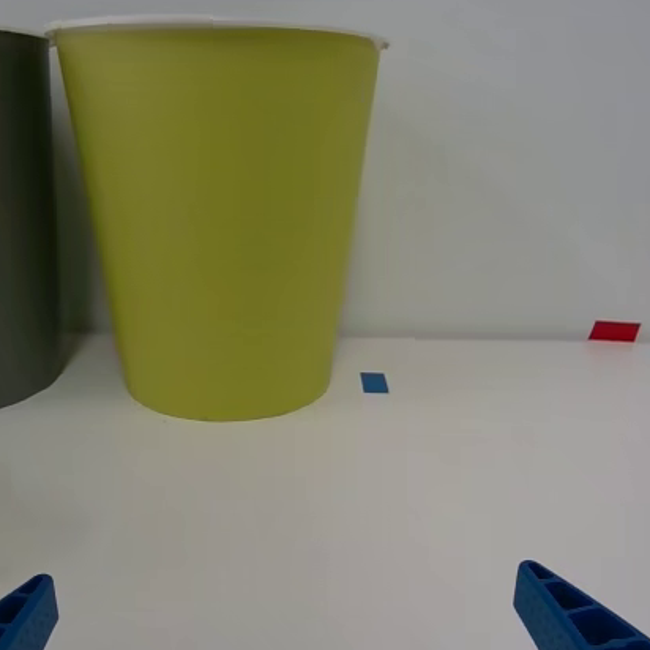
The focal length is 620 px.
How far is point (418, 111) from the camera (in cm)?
48.4
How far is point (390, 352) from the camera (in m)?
0.537
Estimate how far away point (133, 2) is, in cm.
43.8
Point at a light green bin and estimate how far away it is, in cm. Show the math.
Location: (224, 196)
Edges: (186, 416), (218, 21)
Apparent size = √((218 − 186)² + (416 − 21)²) = 396 px
Actual size ≈ 22.9 cm
Depth = focal length × actual size / apparent size = 620 × 22.9 / 396 = 35.9 cm
